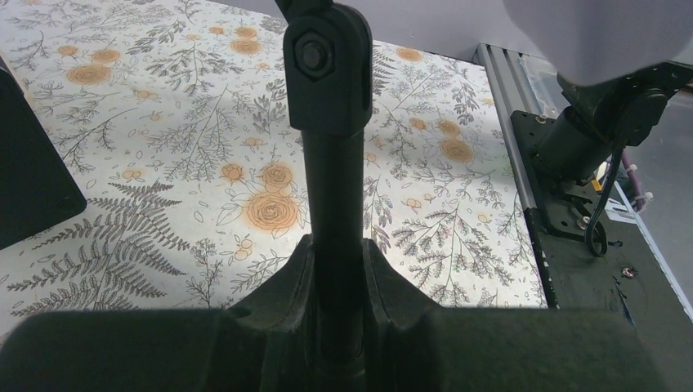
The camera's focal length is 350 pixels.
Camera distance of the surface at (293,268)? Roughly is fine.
0.11 meters.
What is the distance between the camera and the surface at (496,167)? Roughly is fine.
0.39 meters.
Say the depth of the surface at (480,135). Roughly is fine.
0.42 meters.
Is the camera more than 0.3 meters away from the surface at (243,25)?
Yes.
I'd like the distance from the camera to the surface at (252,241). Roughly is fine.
0.27 meters.
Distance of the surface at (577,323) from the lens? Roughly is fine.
0.03 meters.
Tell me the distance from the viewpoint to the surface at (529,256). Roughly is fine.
0.31 meters.
